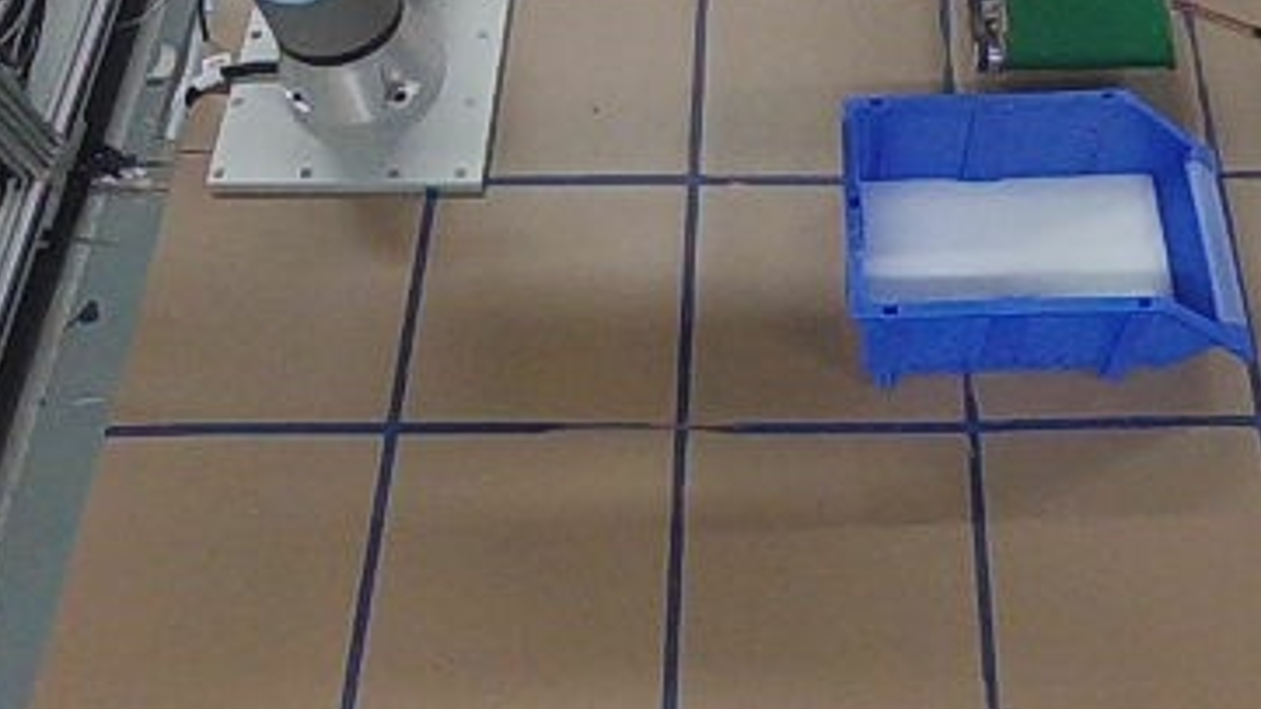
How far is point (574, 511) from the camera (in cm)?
102.9
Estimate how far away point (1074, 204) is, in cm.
112.5
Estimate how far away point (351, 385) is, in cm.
108.6
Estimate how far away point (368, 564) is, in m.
1.01
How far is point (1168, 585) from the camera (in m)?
1.00
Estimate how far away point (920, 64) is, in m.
1.25
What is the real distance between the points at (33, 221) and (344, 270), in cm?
112.3
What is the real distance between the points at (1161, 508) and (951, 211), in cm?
29.8
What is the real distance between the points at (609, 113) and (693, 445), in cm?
34.7
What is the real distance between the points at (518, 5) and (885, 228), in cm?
45.1
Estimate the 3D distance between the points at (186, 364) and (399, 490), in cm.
22.5
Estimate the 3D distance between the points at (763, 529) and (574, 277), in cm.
28.4
